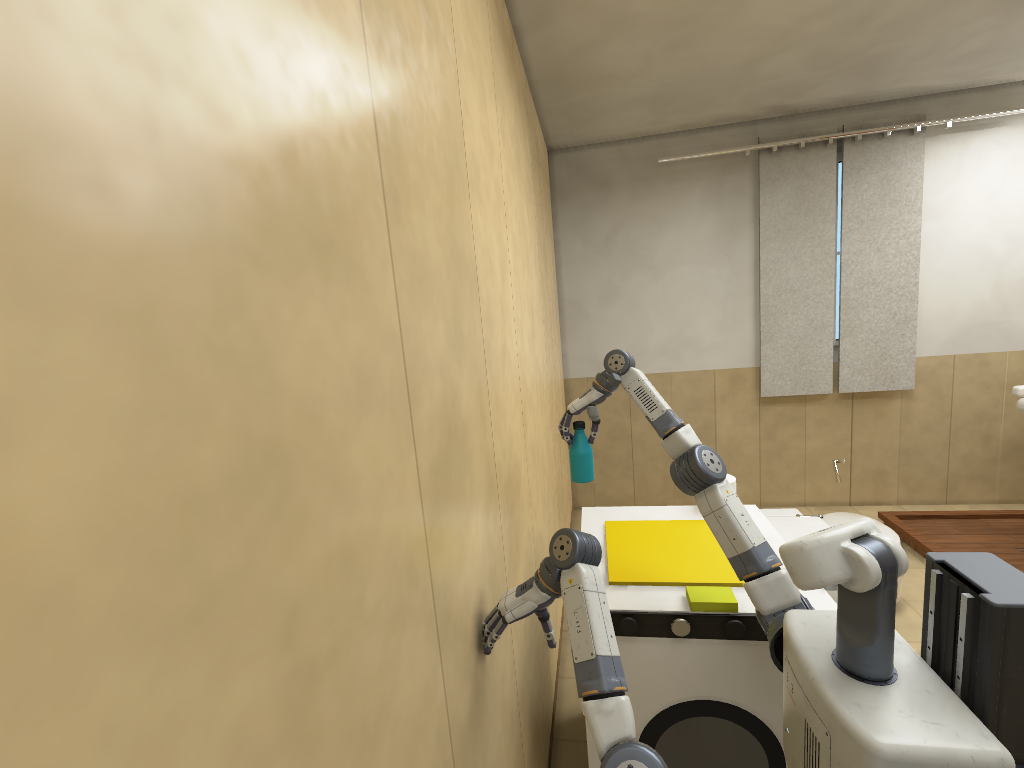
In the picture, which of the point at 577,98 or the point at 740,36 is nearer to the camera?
the point at 740,36

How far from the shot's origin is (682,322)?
11.014 feet

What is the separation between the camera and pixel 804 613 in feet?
2.763

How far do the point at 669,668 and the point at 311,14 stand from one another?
1382 millimetres

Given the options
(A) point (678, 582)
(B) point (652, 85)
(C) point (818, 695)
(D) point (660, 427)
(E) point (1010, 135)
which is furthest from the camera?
(E) point (1010, 135)

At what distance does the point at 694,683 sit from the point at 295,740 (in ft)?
3.602

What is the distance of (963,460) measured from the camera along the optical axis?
126.28 inches

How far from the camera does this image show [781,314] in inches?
124.42

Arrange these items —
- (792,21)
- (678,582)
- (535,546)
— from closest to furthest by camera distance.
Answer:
(678,582)
(535,546)
(792,21)

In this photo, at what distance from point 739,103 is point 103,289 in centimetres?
339.3

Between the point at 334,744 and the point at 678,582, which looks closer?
the point at 334,744

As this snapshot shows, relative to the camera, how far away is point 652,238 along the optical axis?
10.818ft

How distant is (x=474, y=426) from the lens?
92.1 cm

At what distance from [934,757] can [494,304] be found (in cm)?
105.7

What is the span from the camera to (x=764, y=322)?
3186mm

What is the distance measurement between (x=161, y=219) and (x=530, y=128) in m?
2.345

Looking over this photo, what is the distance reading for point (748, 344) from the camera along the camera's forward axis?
330.9 cm

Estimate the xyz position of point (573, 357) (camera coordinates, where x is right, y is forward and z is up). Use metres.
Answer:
(0.460, 3.525, 0.198)

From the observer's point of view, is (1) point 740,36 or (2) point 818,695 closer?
(2) point 818,695

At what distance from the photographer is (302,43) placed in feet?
1.374

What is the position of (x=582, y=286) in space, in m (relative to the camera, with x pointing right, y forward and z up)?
(0.513, 3.429, 0.710)

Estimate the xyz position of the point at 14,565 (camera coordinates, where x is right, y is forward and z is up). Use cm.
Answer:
(-20.4, 19.3, -7.4)

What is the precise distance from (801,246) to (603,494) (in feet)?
7.205
